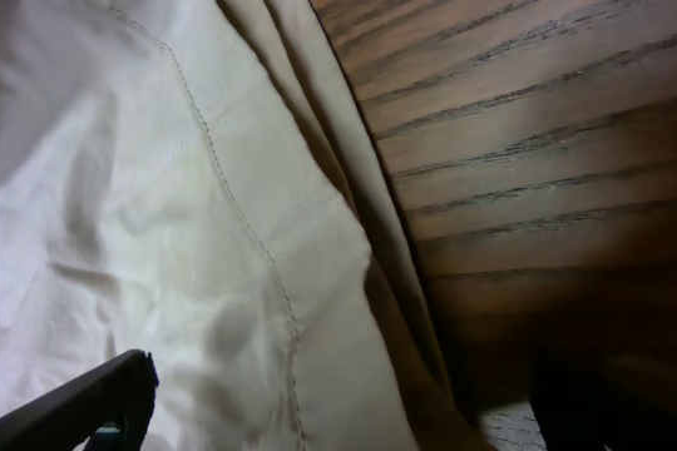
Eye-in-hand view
How far is the folded hem at (391, 301) in front of your fingers, counting only the direction they point?
Answer: 2.2 centimetres
Left/right offset of the folded hem at (391, 301) with respect to the end effector?
Answer: right 1.3 centimetres
vertical offset, wrist-cam image, gripper line to the folded hem at (391, 301)
Answer: up 0.5 centimetres
